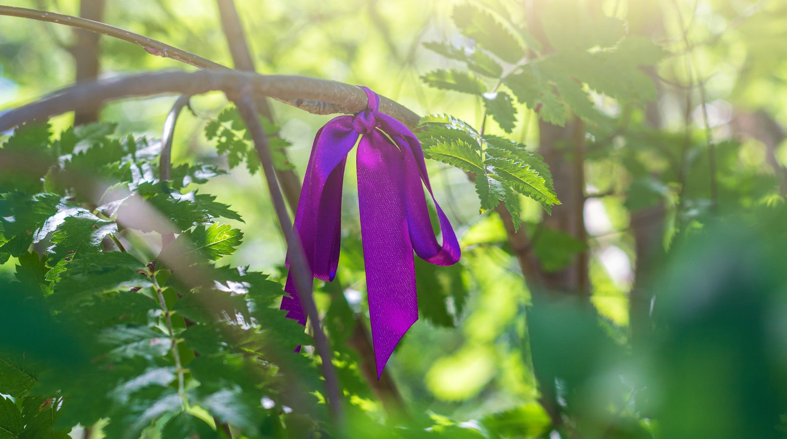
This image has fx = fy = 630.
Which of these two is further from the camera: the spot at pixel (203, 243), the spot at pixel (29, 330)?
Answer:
The spot at pixel (203, 243).
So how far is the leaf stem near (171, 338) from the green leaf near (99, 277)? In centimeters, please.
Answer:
6.2 cm.
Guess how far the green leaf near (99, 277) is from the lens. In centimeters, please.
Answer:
36.9 cm.
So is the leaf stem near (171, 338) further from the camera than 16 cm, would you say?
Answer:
Yep.
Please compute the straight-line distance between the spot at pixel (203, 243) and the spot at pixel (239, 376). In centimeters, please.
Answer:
11.5 cm.
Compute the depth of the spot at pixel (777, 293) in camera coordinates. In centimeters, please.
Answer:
45.9 cm.
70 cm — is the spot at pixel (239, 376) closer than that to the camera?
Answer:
Yep.
